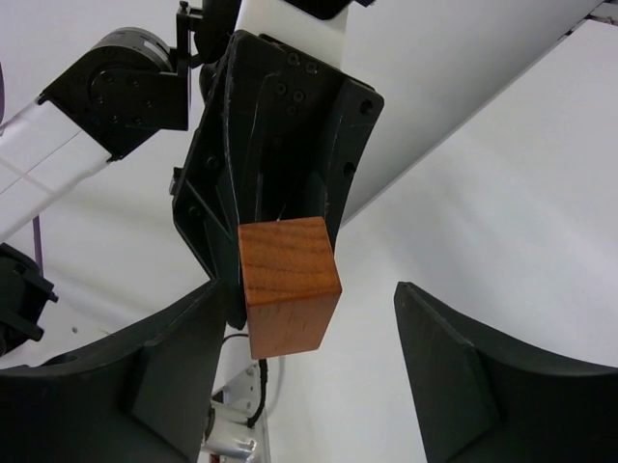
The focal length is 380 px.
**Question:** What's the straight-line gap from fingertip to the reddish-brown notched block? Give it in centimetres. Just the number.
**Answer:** 3.3

